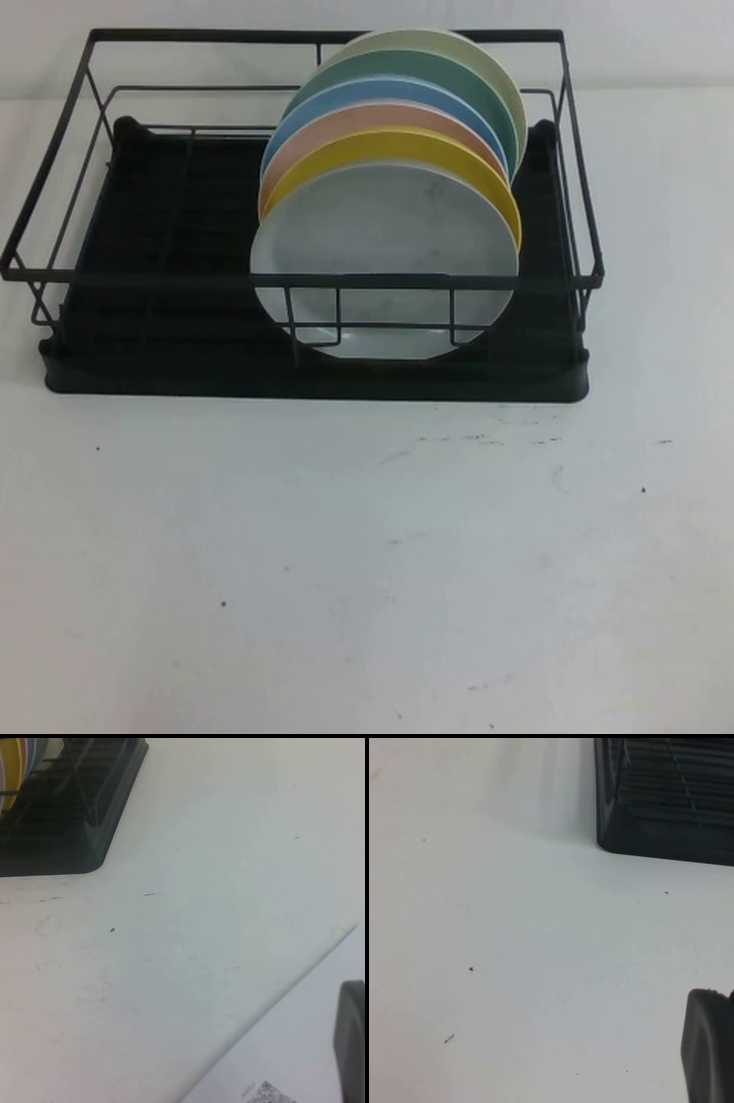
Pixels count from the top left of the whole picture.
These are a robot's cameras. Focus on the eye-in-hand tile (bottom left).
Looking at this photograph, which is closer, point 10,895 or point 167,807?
point 10,895

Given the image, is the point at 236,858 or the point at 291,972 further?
the point at 236,858

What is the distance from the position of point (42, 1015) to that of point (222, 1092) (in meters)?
0.123

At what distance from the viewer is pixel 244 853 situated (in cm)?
38.7

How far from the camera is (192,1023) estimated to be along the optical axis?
26.0 centimetres

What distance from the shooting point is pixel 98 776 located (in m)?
0.454

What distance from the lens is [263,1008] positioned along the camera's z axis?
0.260 metres

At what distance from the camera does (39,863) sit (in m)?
0.392

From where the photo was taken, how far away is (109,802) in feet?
1.433

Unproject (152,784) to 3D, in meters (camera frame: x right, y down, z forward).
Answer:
(-0.033, -0.151, 0.517)

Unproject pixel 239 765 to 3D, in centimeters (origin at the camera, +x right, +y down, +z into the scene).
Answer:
(6.5, -17.6, 52.7)

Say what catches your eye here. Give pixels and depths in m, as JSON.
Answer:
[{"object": "printed white sheet", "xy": [314, 1042], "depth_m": 0.234}]

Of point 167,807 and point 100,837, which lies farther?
point 167,807

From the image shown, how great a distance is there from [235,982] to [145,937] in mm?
77

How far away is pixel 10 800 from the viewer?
0.413 m

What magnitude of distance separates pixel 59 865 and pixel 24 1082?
197mm

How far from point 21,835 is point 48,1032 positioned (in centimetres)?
18.9

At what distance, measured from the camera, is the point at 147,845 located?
418 millimetres
